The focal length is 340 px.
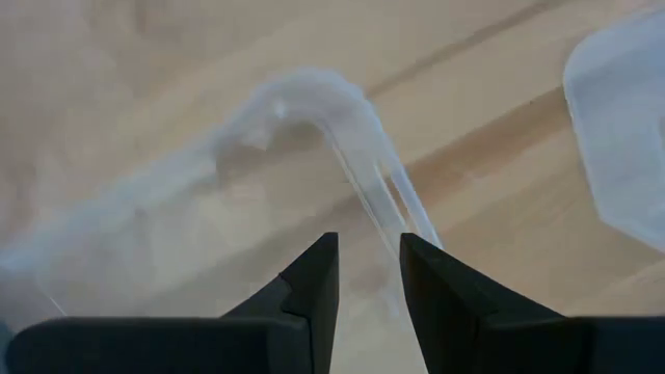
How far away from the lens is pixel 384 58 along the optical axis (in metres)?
0.177

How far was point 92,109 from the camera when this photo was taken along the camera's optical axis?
164 mm

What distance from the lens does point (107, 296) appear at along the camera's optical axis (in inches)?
7.38

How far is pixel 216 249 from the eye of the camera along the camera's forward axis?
0.190 metres

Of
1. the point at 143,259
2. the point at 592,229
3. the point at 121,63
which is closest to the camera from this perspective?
the point at 121,63

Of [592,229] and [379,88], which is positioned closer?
[379,88]

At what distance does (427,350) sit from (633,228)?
0.230m

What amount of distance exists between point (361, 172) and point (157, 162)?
0.355ft

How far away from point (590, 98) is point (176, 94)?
234 mm

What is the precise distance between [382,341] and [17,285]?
8.34 inches

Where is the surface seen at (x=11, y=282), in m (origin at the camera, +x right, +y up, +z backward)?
(-0.173, -0.049, -0.178)

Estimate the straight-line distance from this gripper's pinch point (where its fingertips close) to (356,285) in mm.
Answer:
105

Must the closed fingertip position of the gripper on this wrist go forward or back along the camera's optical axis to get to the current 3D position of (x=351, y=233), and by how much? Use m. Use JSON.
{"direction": "forward", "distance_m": 0.089}

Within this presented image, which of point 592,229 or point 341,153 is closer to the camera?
point 341,153

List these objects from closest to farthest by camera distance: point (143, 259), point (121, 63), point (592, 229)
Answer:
point (121, 63) < point (143, 259) < point (592, 229)

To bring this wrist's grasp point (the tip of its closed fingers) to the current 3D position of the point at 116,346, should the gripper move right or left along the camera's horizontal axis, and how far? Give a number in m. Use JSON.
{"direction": "left", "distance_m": 0.033}

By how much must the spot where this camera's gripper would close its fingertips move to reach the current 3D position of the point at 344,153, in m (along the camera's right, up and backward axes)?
(-0.005, 0.040, -0.077)

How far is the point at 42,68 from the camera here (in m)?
0.157

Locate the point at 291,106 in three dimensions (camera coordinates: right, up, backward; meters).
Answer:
(-0.023, 0.044, -0.176)

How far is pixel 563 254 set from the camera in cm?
22.2

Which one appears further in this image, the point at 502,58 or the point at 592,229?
the point at 592,229

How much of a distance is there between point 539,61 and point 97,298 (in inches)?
11.15

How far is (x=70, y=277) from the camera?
18.2 centimetres

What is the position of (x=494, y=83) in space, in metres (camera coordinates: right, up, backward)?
(0.089, 0.060, -0.188)

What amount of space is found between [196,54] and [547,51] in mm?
190

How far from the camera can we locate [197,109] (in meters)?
0.170

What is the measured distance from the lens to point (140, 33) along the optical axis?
159 millimetres
